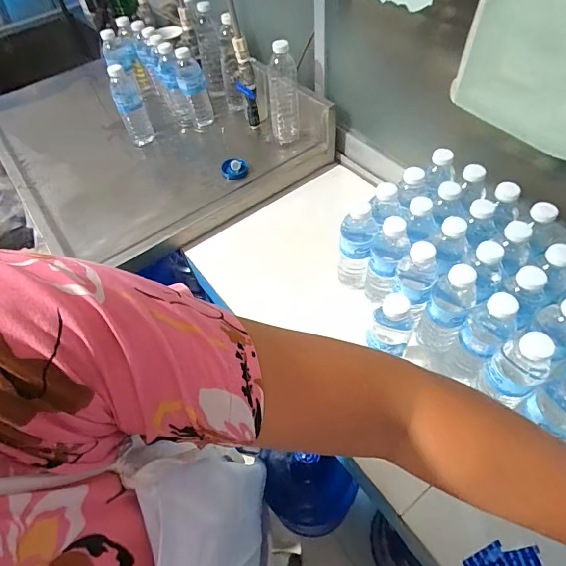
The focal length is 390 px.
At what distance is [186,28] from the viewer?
100.4 cm

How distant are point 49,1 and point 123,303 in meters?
2.338

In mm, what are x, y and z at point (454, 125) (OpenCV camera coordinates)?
(457, -420, 1034)

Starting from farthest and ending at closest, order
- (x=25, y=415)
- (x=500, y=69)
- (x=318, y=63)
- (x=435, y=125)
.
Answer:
(x=435, y=125)
(x=318, y=63)
(x=500, y=69)
(x=25, y=415)

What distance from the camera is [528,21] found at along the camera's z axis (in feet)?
1.590

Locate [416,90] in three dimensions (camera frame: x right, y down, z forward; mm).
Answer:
(331, -478, 961)

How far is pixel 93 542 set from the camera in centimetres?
18.8

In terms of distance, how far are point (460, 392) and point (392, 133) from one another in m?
0.930

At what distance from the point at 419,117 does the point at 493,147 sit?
1.461 feet

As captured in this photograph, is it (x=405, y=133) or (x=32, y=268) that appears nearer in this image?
(x=32, y=268)

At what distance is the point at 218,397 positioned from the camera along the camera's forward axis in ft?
0.662

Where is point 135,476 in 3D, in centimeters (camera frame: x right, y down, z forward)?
(-7.9, 10.4, 20.9)

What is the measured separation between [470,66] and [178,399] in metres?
0.615

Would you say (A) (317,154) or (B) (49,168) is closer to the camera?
(A) (317,154)

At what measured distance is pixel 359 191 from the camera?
3.029 ft

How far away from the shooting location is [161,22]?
124.0cm

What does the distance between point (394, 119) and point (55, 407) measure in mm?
1059

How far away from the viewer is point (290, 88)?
2.892 feet

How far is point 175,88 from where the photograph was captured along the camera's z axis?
3.107ft

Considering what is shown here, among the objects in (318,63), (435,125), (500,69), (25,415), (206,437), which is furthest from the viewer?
(435,125)

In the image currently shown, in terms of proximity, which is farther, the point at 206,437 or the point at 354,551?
the point at 354,551

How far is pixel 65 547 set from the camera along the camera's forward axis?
0.578ft

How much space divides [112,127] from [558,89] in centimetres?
147.0
